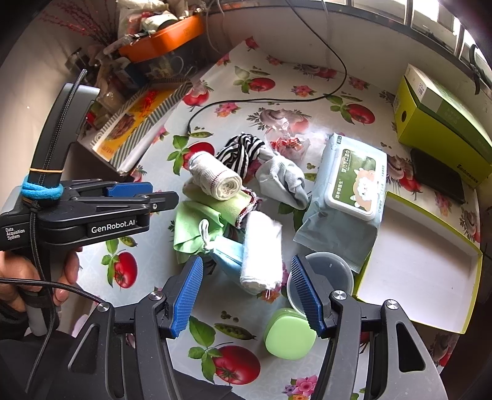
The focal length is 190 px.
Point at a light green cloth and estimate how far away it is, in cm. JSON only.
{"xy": [188, 242], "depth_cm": 23.4}
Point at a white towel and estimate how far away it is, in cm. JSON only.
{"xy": [216, 179], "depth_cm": 21.8}
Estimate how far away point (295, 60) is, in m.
0.40
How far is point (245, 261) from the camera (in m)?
0.19
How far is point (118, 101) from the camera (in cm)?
48.8
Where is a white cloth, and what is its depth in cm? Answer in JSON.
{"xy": [262, 257], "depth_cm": 19.5}
